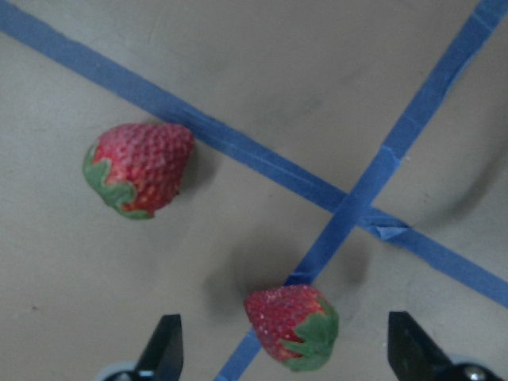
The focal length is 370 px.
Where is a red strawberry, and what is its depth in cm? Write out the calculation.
Position in the image: (135, 164)
Opposite edges: (90, 149), (180, 180)
Size in pixels = sqrt((180 - 90)**2 + (180 - 149)**2) = 95 px
Physical size ~ 2.9 cm
Distance from the camera = focal length * physical size / size in pixels = 370 * 2.9 / 95 = 11.3 cm
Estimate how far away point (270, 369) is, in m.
0.171
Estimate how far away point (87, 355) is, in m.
0.169
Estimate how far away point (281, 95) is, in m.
0.130
